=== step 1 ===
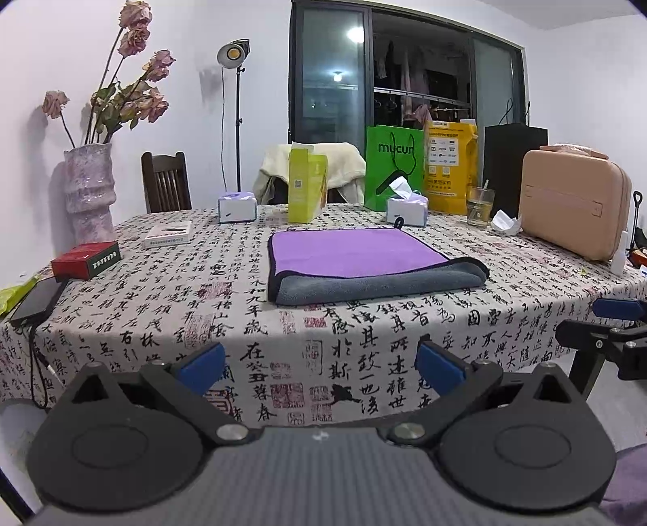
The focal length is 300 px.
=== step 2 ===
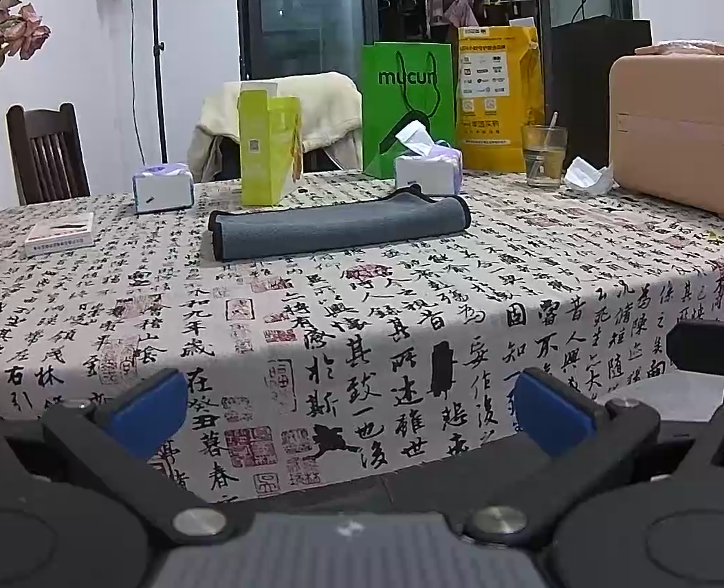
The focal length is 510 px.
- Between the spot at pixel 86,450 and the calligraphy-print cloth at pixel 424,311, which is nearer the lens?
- the spot at pixel 86,450
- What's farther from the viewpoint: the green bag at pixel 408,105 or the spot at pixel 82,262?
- the green bag at pixel 408,105
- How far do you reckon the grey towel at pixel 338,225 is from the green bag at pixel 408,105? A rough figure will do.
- around 509 millimetres
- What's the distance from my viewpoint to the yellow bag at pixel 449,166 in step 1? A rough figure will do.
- around 879 millimetres
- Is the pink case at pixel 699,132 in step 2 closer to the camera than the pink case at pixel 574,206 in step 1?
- nope
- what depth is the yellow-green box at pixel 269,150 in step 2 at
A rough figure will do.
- around 749 millimetres
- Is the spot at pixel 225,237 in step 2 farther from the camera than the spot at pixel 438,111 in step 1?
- nope
